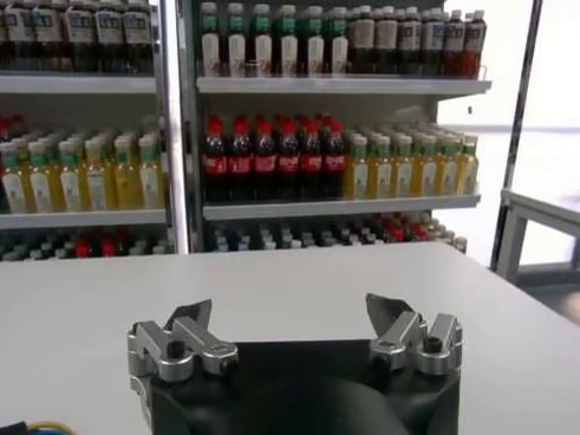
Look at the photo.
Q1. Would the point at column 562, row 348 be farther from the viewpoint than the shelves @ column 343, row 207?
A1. No.

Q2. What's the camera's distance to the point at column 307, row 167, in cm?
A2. 117

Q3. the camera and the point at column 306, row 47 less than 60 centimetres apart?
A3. No.

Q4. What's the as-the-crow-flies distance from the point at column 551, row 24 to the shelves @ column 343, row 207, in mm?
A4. 1481

